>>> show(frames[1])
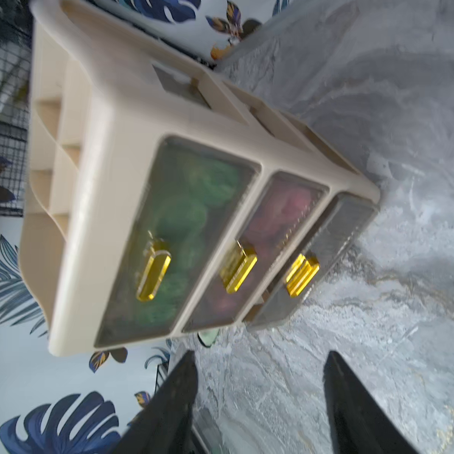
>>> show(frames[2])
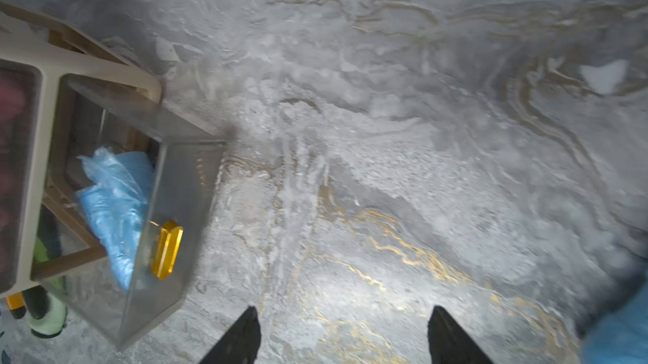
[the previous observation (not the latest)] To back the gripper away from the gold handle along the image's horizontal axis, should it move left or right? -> Left.
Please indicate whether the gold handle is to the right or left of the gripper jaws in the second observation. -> Left.
